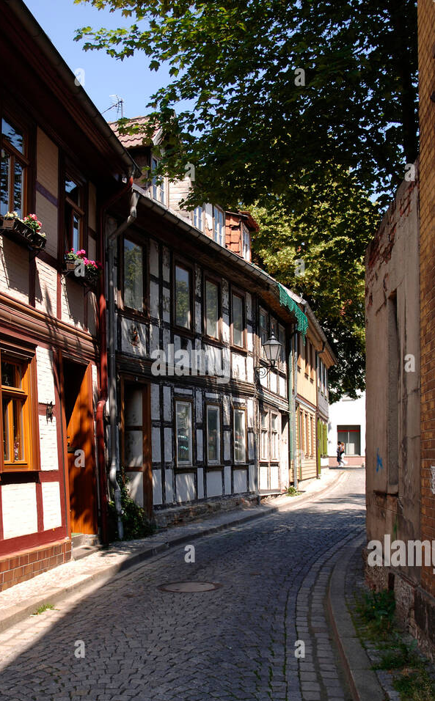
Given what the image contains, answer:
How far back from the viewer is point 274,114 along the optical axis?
34.5 feet

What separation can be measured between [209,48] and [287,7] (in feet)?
3.71

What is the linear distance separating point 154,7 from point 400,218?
663cm

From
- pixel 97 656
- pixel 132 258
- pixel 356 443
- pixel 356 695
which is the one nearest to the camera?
pixel 356 695

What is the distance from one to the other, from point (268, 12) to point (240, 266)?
32.4 feet

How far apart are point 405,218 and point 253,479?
16183 millimetres

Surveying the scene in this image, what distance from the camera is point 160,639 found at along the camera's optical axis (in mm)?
6497

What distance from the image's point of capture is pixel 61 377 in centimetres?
1116

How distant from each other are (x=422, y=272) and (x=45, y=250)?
20.2ft

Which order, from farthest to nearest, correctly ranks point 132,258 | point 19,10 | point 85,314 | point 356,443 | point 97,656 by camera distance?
point 356,443 → point 132,258 → point 85,314 → point 19,10 → point 97,656

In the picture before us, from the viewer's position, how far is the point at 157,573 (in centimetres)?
1011

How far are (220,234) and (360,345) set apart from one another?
22.8 meters

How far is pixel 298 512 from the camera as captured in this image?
2011 centimetres

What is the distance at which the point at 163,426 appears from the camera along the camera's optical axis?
51.4 ft

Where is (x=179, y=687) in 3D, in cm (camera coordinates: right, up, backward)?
(-26, -228, -514)

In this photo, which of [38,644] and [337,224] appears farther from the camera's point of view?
[337,224]

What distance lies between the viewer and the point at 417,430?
20.4 ft

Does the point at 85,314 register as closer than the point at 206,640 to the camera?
No

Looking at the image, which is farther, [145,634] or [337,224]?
[337,224]

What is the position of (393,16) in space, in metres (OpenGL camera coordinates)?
(2.22, 4.21, -10.21)

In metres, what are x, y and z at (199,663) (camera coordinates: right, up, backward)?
(-0.13, -2.36, -5.72)

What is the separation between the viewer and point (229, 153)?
34.7 feet

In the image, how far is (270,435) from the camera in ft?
83.4
